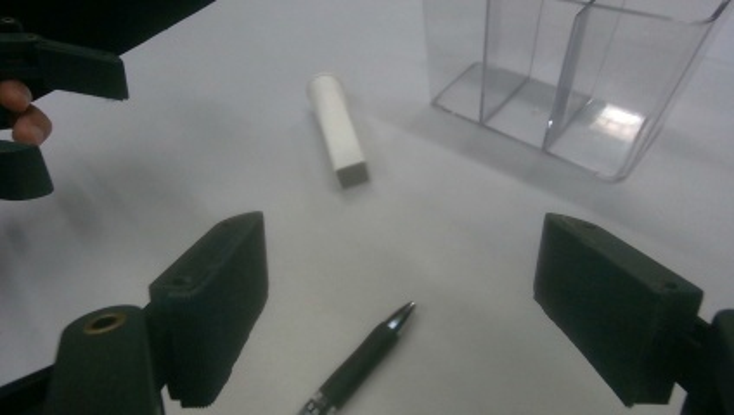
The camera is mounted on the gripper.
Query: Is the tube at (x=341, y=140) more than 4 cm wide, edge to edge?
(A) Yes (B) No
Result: B
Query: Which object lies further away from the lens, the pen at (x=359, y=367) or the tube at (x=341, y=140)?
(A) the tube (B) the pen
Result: A
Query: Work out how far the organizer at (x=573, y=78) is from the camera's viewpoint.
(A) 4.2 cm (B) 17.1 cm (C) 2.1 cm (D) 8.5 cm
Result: B
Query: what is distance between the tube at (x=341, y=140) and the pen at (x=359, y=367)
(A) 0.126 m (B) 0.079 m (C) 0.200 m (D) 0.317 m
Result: A
